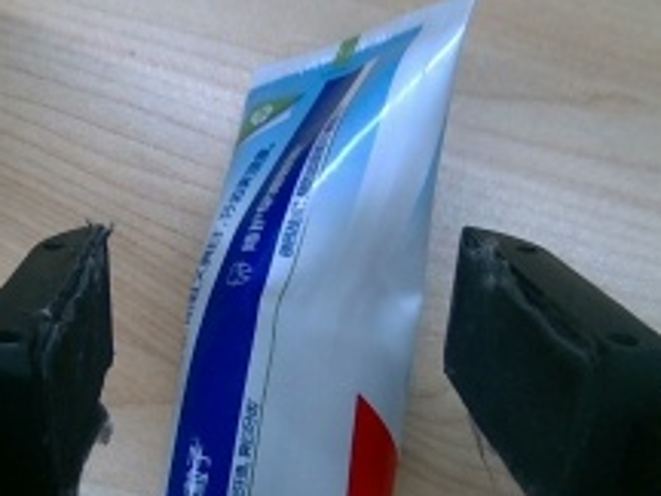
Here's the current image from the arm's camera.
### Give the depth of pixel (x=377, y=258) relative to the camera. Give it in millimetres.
It's about 122 mm away.

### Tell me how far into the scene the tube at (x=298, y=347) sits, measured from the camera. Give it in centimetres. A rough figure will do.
It's about 11 cm away.

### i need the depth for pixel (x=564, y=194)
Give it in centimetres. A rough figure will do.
16 cm, roughly.

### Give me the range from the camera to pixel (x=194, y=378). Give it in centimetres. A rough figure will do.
The depth is 11 cm.

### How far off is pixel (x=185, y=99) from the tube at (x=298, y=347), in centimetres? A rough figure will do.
About 7 cm, straight-line.

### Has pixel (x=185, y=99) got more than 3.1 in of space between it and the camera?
Yes.

